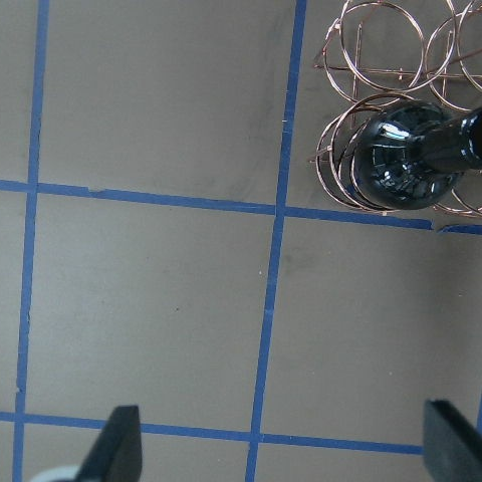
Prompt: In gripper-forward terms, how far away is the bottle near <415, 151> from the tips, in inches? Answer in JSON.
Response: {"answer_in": 4.7}

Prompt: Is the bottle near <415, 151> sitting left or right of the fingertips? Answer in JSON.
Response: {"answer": "right"}

